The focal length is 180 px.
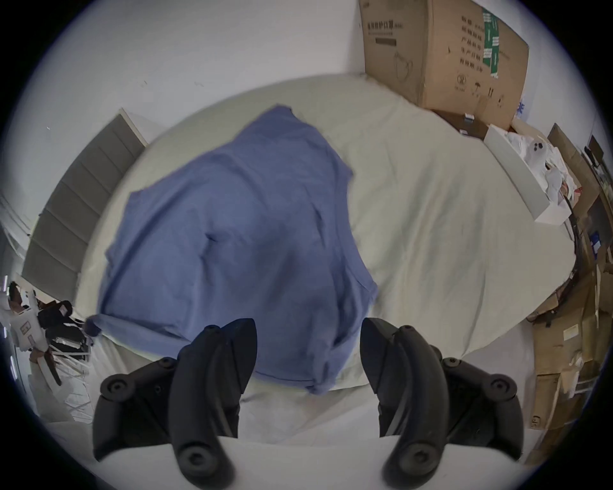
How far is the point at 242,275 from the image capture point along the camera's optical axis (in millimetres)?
225

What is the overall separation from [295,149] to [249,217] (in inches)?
6.83

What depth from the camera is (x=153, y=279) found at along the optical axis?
0.25 meters

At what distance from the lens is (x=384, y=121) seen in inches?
13.71

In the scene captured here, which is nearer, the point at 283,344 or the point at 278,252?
the point at 283,344

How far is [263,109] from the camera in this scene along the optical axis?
48.8cm

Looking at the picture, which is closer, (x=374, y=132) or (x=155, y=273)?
(x=155, y=273)

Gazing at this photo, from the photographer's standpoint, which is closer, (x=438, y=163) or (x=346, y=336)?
(x=346, y=336)

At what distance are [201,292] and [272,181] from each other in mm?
210

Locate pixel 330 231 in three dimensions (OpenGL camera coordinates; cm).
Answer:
(3.1, 1.9, -23.3)

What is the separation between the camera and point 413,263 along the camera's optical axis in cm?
19.3

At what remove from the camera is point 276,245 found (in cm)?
23.7

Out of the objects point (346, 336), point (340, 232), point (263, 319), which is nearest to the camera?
point (346, 336)

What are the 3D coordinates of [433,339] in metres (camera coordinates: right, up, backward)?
(0.141, -0.104, -0.150)

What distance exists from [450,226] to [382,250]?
118mm

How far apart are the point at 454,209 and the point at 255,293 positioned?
31.1 cm

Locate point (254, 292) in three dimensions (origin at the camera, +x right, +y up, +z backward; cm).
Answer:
(-6.3, -5.8, -21.2)

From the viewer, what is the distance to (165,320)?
20.9 cm

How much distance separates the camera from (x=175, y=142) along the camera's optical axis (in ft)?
1.84

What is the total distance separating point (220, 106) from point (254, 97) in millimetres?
235

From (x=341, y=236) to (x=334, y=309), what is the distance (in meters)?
0.09

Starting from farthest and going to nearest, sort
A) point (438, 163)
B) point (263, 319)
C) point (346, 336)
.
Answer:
point (438, 163), point (263, 319), point (346, 336)

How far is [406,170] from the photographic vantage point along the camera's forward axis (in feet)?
0.86
